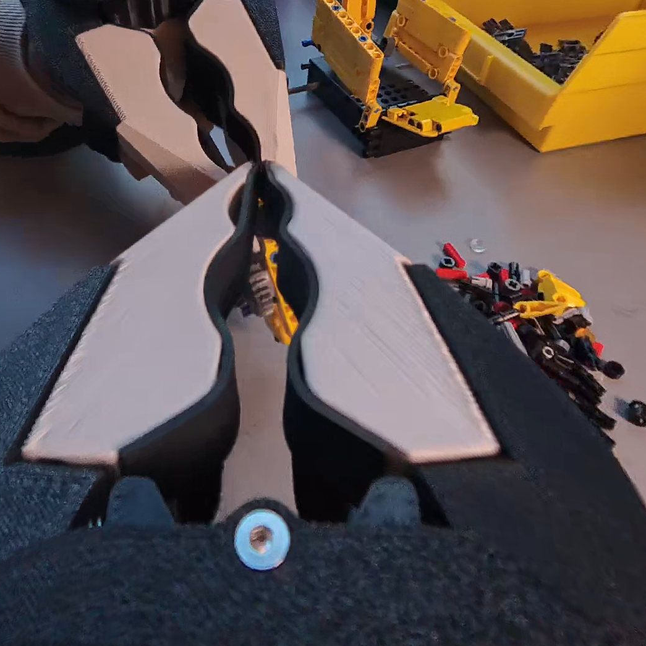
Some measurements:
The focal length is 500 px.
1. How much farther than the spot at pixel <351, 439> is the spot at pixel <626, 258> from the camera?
22.4 centimeters.
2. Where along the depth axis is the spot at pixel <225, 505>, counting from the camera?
The depth is 20.0 centimeters.
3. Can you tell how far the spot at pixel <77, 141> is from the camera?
It's roughly 30.6 centimeters from the lens.
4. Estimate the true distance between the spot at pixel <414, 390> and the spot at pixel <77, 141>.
~32.0 centimeters
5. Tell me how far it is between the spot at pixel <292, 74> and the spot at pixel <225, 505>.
Estimated: 33.2 centimeters.
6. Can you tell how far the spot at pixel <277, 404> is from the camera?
About 22.4 centimeters from the camera.
